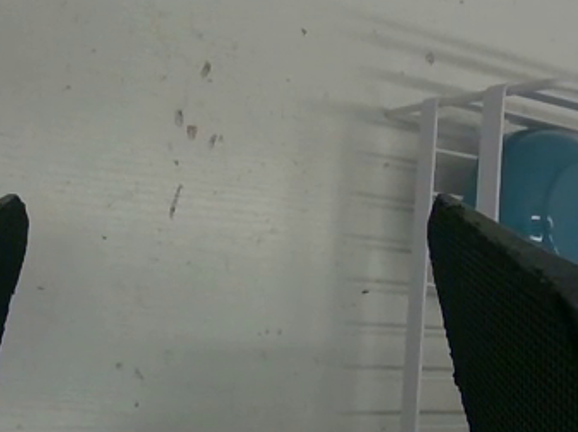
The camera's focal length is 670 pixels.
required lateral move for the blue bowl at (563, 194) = right
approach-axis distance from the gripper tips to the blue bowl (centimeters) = 14.1
